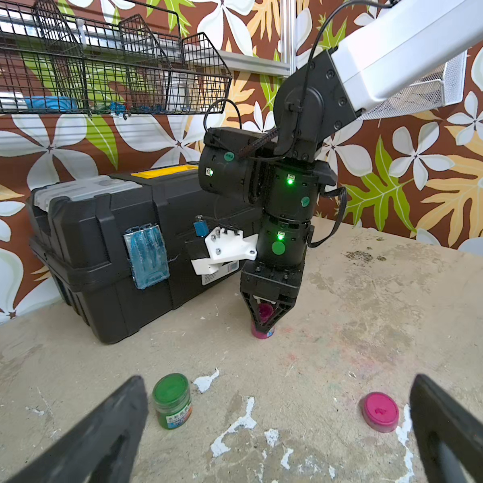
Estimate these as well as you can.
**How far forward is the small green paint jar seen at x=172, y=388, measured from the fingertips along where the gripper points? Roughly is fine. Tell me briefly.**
Around 4 inches to go.

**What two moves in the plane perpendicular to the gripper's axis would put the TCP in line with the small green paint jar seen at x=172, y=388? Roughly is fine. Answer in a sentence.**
Go 4 inches left and 6 inches down.

